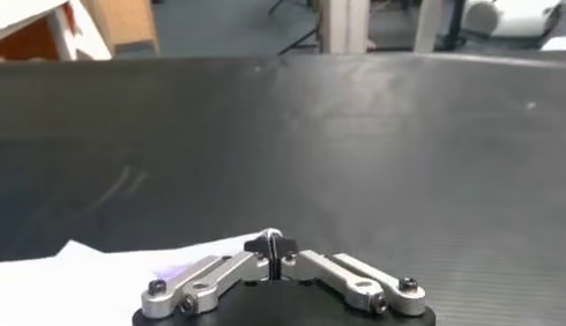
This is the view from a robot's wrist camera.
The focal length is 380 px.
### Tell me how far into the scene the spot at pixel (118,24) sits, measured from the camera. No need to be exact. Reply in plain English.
By my estimate, the spot at pixel (118,24) is 2.4 metres from the camera.

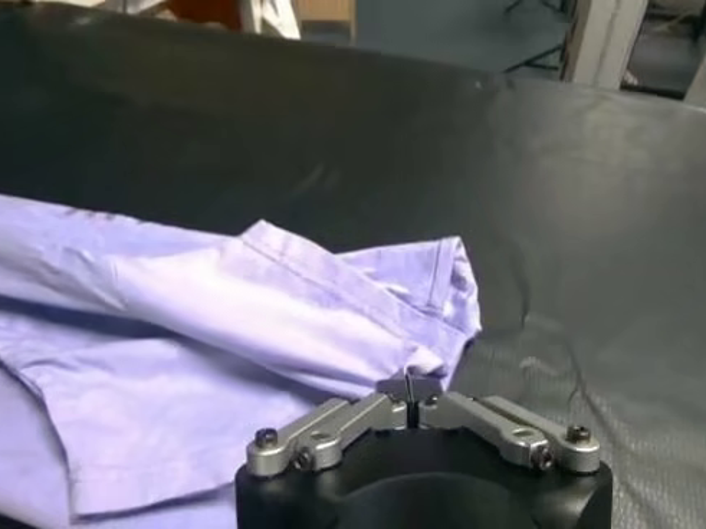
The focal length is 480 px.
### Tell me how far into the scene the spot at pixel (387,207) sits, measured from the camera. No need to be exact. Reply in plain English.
By my estimate, the spot at pixel (387,207) is 0.4 metres from the camera.

